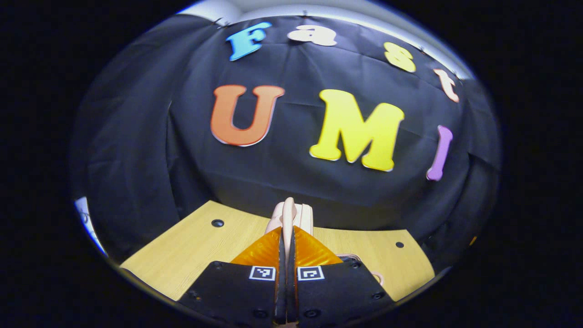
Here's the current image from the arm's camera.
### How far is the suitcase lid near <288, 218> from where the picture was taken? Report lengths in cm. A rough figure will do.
14 centimeters

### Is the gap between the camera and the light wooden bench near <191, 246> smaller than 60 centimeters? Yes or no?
yes

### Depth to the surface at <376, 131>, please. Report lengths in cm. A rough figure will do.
44 centimeters

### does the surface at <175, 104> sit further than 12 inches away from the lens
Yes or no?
yes

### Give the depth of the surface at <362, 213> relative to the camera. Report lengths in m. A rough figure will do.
0.52 meters

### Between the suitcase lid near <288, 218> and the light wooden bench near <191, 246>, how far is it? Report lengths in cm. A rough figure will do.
40 centimeters

